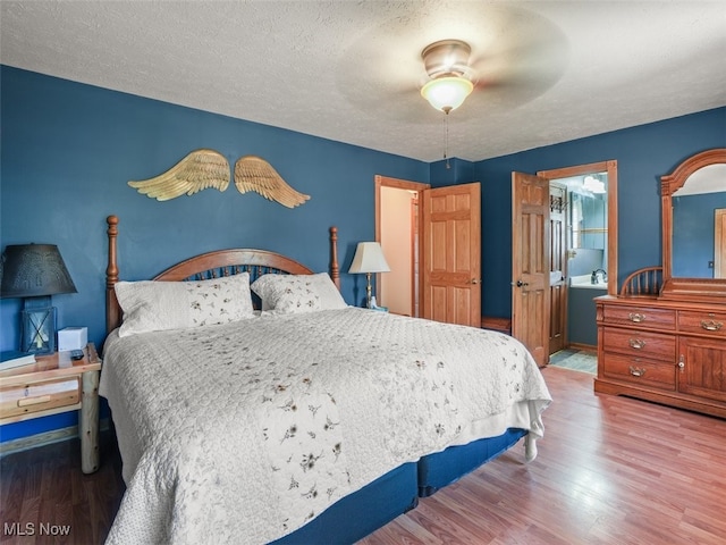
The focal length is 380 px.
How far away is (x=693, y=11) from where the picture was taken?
1.84 meters

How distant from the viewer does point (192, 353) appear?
74.6 inches

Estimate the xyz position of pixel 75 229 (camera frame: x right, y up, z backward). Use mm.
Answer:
(-1987, 294, -2635)

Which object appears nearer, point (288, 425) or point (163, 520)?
point (163, 520)

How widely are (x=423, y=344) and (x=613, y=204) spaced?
2939mm

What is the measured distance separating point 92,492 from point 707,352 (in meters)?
4.22

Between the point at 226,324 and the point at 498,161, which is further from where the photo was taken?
the point at 498,161

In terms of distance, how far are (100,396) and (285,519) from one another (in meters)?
1.85

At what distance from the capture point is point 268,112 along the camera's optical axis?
3.20m

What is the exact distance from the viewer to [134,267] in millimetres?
2871

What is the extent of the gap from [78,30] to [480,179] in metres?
4.14

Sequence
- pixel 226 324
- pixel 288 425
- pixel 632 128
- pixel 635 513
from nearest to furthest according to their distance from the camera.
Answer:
1. pixel 288 425
2. pixel 635 513
3. pixel 226 324
4. pixel 632 128

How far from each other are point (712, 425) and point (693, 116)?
8.22ft

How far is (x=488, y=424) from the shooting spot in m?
2.06

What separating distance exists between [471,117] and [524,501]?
2.82 m

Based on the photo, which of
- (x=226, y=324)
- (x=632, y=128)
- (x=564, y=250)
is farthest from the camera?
(x=564, y=250)

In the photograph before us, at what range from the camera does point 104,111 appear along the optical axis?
273 centimetres

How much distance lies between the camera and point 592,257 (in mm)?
5672

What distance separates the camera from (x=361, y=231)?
14.1 feet

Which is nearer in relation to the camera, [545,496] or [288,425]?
[288,425]

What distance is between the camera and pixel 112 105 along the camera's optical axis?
9.05ft

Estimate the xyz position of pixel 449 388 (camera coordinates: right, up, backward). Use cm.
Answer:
(42, -57, -186)

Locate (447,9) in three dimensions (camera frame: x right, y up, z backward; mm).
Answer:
(402, 1249, -1814)
